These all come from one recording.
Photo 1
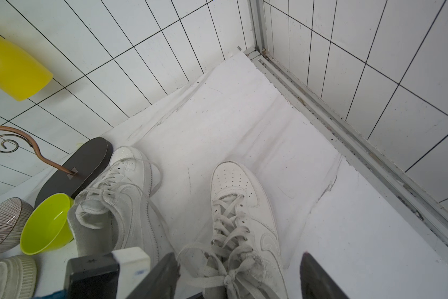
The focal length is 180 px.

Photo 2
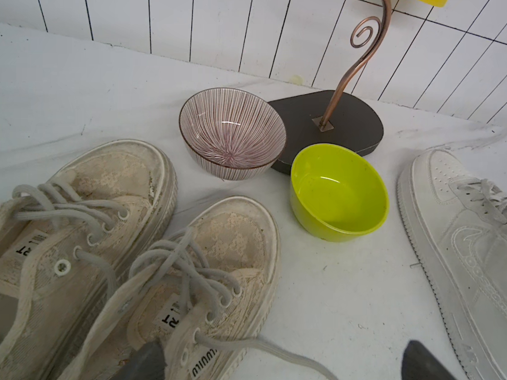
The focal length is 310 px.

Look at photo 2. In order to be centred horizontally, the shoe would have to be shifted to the left.
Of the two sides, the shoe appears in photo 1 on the left.
